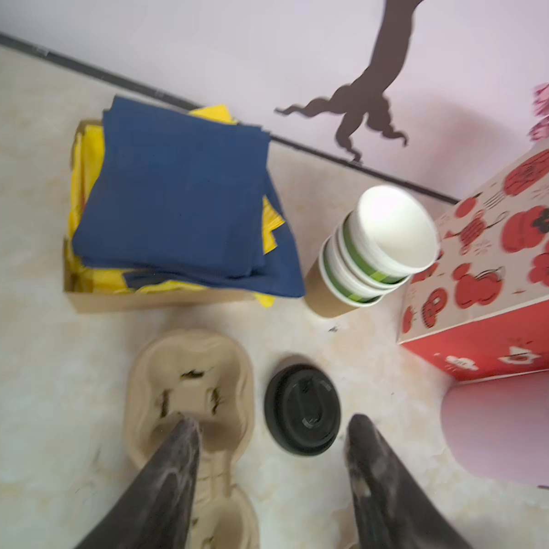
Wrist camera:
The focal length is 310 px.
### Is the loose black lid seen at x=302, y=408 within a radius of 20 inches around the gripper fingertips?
yes

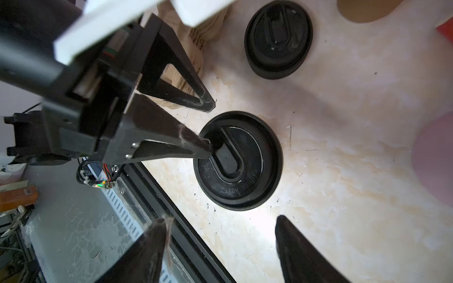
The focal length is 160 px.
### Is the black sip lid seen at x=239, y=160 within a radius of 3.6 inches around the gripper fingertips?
yes

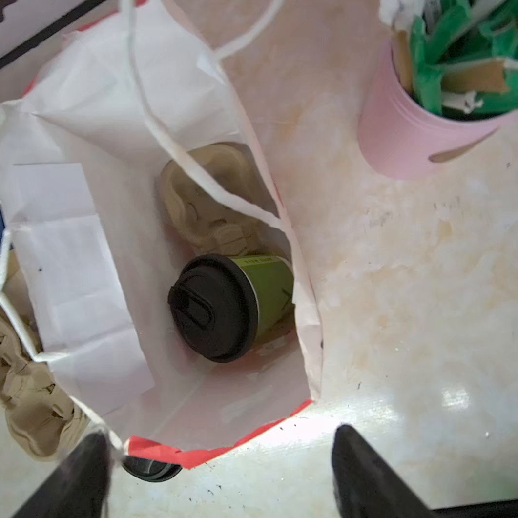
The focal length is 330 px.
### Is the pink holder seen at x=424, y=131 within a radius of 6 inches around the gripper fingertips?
no

